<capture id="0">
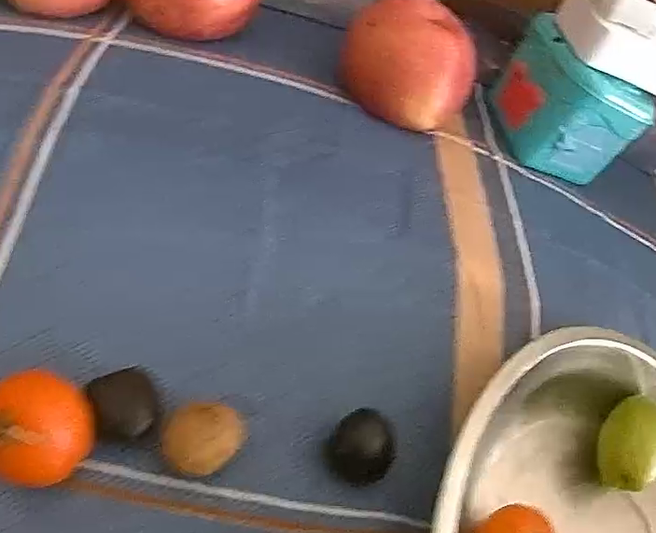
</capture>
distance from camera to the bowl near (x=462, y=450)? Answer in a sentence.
The distance between the lens and the bowl near (x=462, y=450) is 0.189 metres.
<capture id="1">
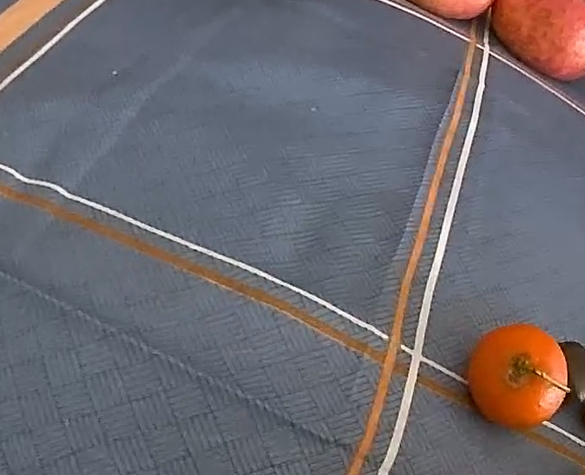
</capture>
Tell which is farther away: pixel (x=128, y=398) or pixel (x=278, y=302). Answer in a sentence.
Given pixel (x=128, y=398) and pixel (x=278, y=302), the farther one from the lens is pixel (x=278, y=302).
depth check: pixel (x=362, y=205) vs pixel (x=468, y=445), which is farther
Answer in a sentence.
Of pixel (x=362, y=205) and pixel (x=468, y=445), the more distant from the viewpoint is pixel (x=362, y=205).
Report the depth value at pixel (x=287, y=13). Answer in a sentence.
In camera coordinates, pixel (x=287, y=13) has a depth of 0.279 metres.
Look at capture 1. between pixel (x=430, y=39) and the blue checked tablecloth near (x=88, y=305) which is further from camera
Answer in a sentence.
Of pixel (x=430, y=39) and the blue checked tablecloth near (x=88, y=305), the one farther from the camera is pixel (x=430, y=39).
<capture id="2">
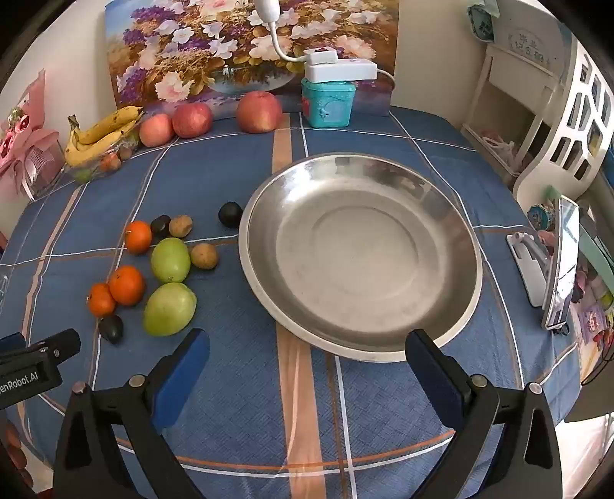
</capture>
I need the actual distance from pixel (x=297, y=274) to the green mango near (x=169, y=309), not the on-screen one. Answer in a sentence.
distance from pixel (x=297, y=274) to the green mango near (x=169, y=309) is roughly 0.115 metres
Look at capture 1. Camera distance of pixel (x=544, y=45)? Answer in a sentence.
From where the picture was taken, pixel (x=544, y=45) is about 0.304 metres away.
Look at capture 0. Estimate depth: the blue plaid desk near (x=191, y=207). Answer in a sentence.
The range from the camera to the blue plaid desk near (x=191, y=207) is 0.239 metres.
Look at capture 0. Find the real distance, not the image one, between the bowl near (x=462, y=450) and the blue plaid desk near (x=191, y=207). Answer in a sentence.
The estimated distance from the blue plaid desk near (x=191, y=207) to the bowl near (x=462, y=450) is 0.146 metres.
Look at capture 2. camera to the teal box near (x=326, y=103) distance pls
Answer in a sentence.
The camera is separated from the teal box near (x=326, y=103) by 0.317 metres.
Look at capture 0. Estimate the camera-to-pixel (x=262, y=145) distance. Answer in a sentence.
Pixel (x=262, y=145) is at a depth of 0.274 metres.
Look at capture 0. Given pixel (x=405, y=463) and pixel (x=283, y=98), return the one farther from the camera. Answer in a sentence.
Depth comparison of pixel (x=405, y=463) and pixel (x=283, y=98): the farther is pixel (x=283, y=98).
